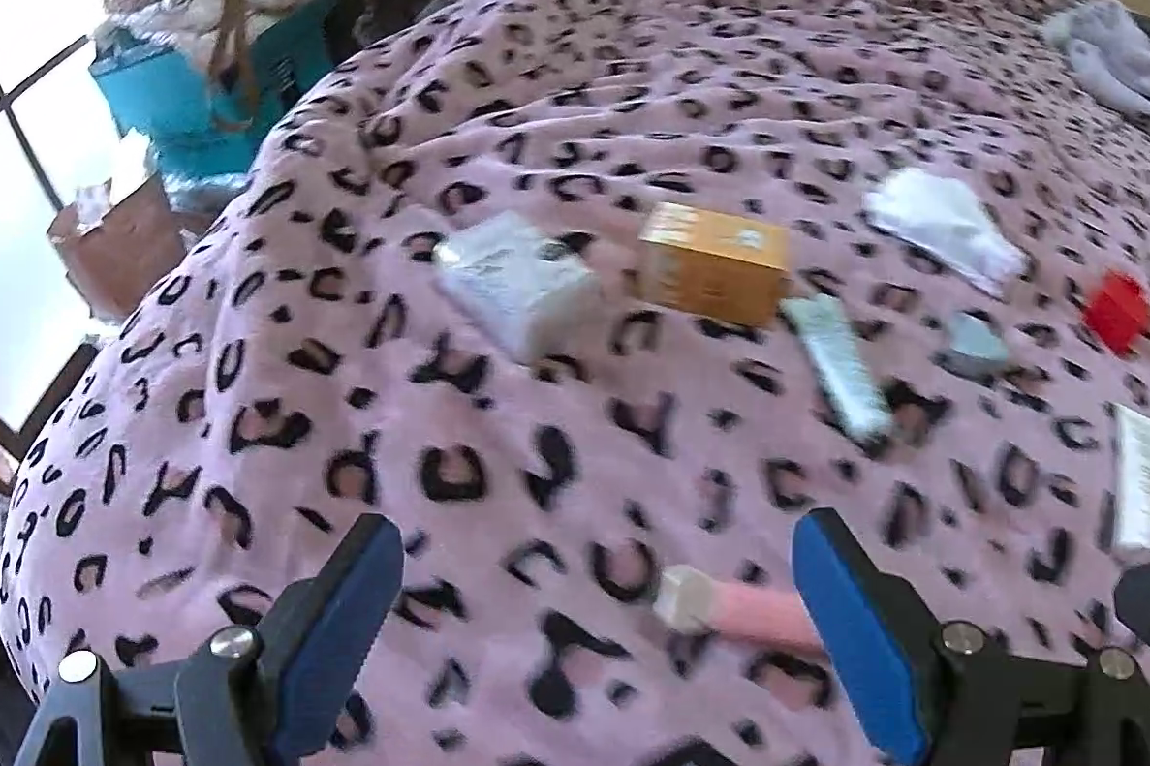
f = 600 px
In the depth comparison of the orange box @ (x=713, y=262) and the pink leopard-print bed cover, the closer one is the pink leopard-print bed cover.
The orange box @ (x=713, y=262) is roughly 3.3 inches across.
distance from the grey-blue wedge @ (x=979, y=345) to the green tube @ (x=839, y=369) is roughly 4.2 inches
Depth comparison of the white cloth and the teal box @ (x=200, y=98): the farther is the teal box.
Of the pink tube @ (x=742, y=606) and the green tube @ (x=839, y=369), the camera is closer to the pink tube.
